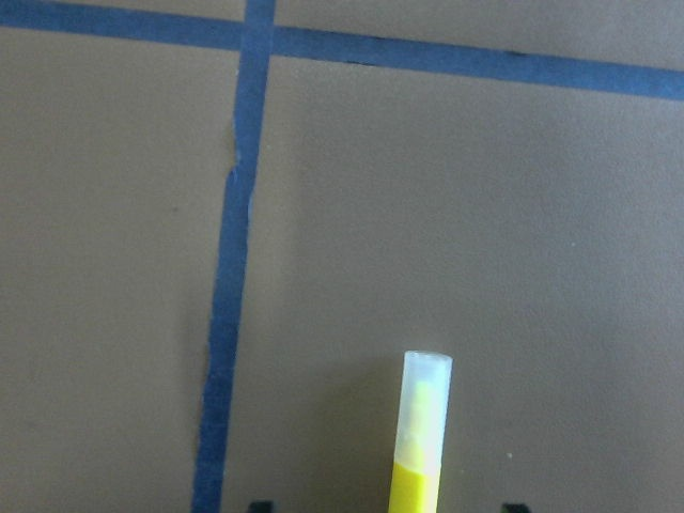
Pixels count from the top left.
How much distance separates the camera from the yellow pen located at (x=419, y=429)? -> 0.158 m
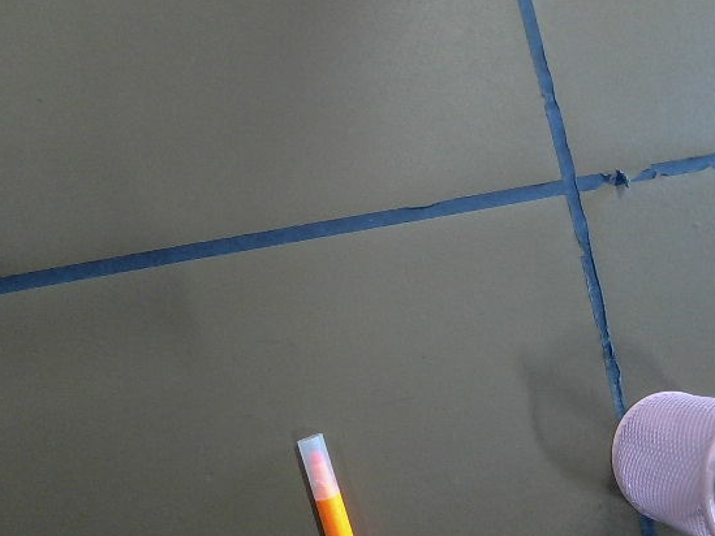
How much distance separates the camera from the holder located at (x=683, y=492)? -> 0.308 m
